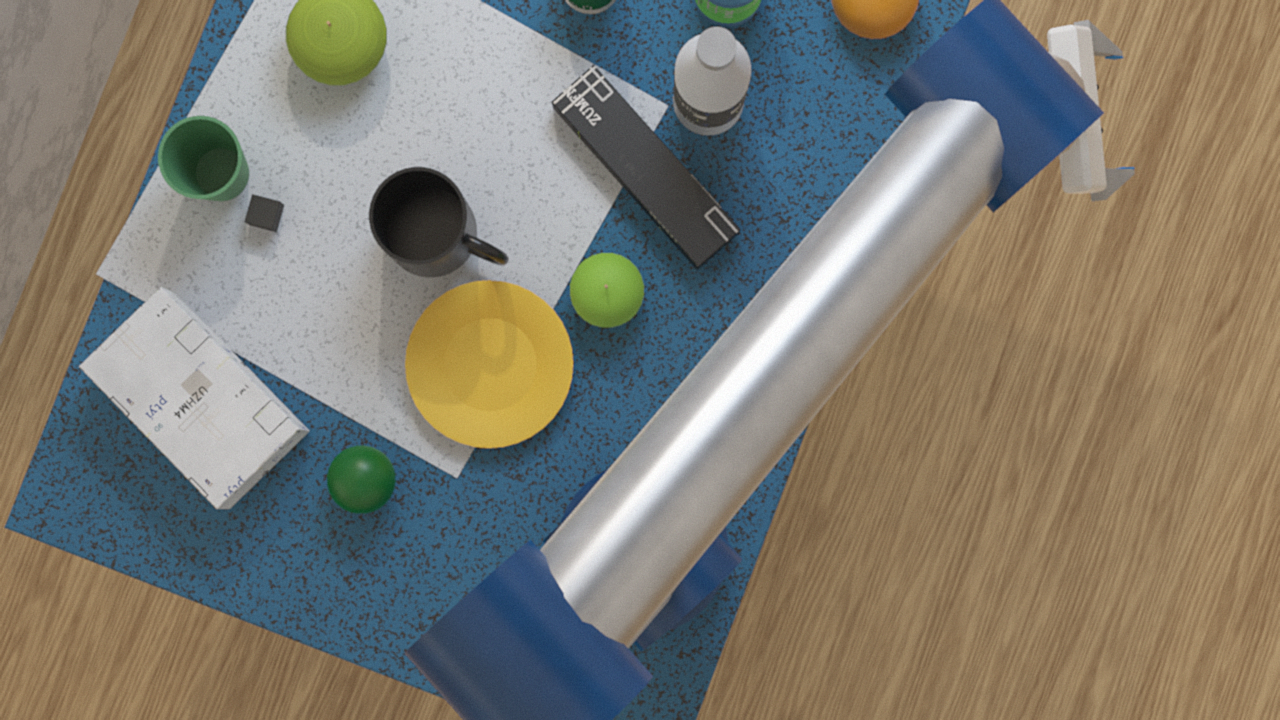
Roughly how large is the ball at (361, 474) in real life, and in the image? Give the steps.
Real span ≈ 5.6 cm
Opposite edges: (361, 445), (361, 513)
Span in pixels = 513 - 445 = 68 px
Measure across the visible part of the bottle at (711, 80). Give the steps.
Real span ≈ 5.8 cm
Opposite edges: (674, 78), (748, 83)
Span in pixels = √((748 - 674)² + (83 - 78)²) = 74 px
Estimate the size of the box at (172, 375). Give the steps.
Real span ≈ 16.9 cm
Opposite edges: (122, 324), (265, 472)
Span in pixels = √((265 - 122)² + (472 - 324)²) = 206 px
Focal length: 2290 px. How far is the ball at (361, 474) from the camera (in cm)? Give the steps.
Distance = focal length × real span / span in pixels = 2290 × 5.6 / 68 = 188.6 cm
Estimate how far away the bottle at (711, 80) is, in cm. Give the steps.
Distance = focal length × real span / span in pixels = 2290 × 5.8 / 74 = 179.5 cm
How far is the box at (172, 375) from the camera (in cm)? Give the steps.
Distance = focal length × real span / span in pixels = 2290 × 16.9 / 206 = 187.9 cm
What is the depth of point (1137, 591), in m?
2.67
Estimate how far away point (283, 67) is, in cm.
194.4
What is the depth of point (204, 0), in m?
2.71
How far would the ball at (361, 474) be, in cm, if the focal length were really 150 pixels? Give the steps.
Distance = focal length × real span / span in pixels = 150 × 5.6 / 68 = 12.4 cm
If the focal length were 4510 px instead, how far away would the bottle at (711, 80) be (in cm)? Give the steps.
Distance = focal length × real span / span in pixels = 4510 × 5.8 / 74 = 353.5 cm
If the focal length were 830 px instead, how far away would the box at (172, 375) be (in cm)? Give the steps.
Distance = focal length × real span / span in pixels = 830 × 16.9 / 206 = 68.1 cm
